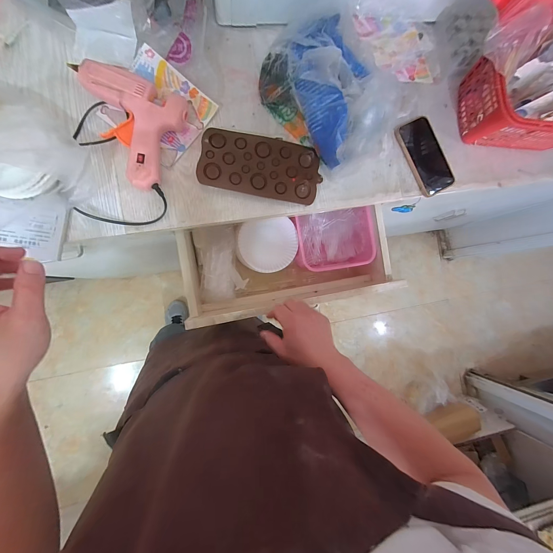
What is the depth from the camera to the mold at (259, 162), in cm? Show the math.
Edges: (199, 156), (322, 179)
Actual size across the view ≈ 22.0 cm
Size in the image = √((322 - 199)² + (179 - 156)²) = 125 px
Focal length ≈ 260 px
Depth = focal length × actual size / size in the image = 260 × 22.0 / 125 = 45.8 cm
